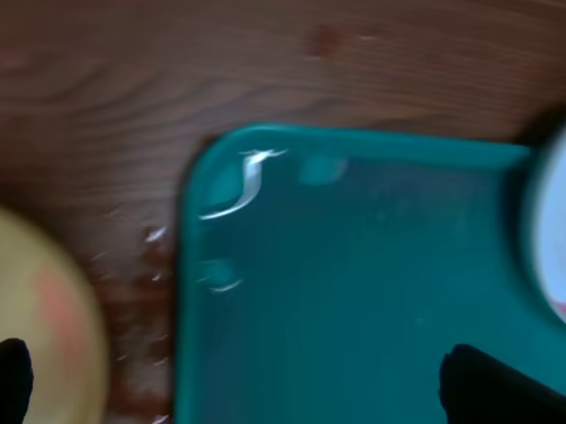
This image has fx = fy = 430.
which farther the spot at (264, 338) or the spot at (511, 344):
spot at (511, 344)
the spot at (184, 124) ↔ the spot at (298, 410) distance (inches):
7.5
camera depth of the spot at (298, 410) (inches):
10.7
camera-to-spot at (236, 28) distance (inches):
10.1
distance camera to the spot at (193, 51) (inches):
9.7
